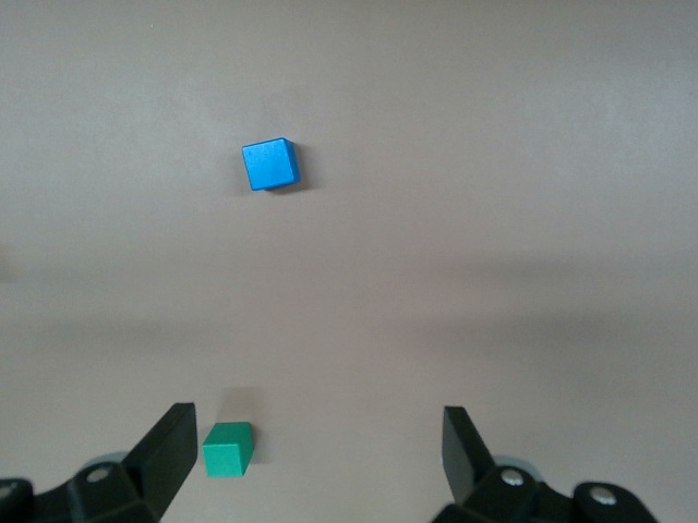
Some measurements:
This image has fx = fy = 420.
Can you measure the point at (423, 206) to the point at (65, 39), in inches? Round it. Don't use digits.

Eighteen inches.

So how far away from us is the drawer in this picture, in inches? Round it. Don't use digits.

Not visible.

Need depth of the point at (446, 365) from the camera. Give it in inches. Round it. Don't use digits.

Twenty-two inches.

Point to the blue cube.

(269, 163)

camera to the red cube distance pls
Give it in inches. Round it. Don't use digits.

No red cube in view.

